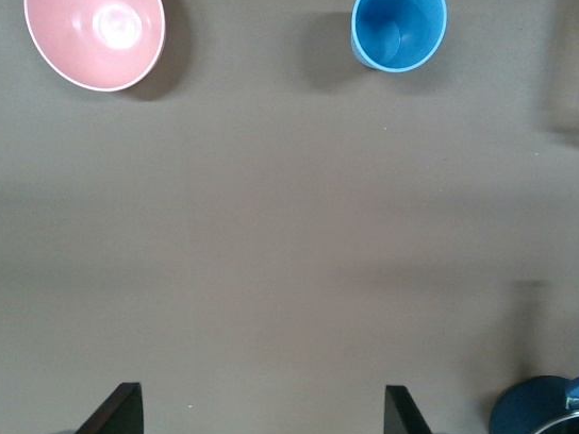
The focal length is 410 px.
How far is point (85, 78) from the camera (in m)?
0.428
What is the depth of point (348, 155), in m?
0.498
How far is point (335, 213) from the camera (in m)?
0.520
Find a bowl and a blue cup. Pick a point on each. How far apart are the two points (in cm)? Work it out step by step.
Bowl: at (99, 35), depth ~ 44.2 cm
Blue cup: at (397, 21), depth ~ 44.1 cm
Difference across the image ~ 32.2 cm
Depth difference = 44.2 - 44.1 = 0.1 cm
Total distance = sqrt(difference across the image**2 + depth difference**2) = sqrt(32.2**2 + 0.1**2) = 32.2 cm
